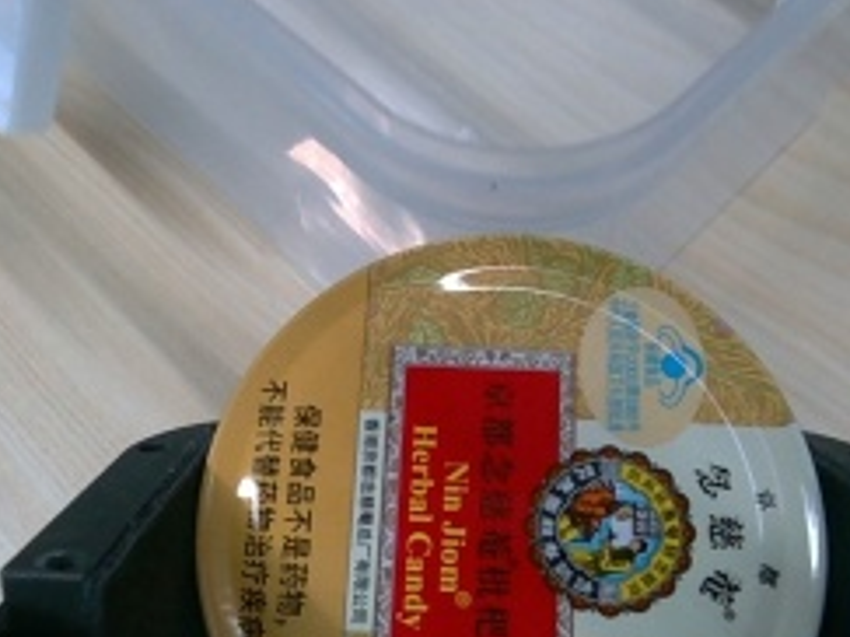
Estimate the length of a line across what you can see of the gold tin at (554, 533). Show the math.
True size ≈ 6.0 cm
Edge pixels: (201, 533), (820, 533)
Size in the image = 820 − 201 = 619 px
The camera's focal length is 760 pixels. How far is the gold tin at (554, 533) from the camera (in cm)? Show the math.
Distance = focal length × true size ÷ size in the image = 760 × 6.0 ÷ 619 = 7.4 cm
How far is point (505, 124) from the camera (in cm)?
24.5
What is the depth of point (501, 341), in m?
0.08
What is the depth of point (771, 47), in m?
0.26
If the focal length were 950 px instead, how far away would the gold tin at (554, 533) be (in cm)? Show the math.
Distance = focal length × true size ÷ size in the image = 950 × 6.0 ÷ 619 = 9.2 cm
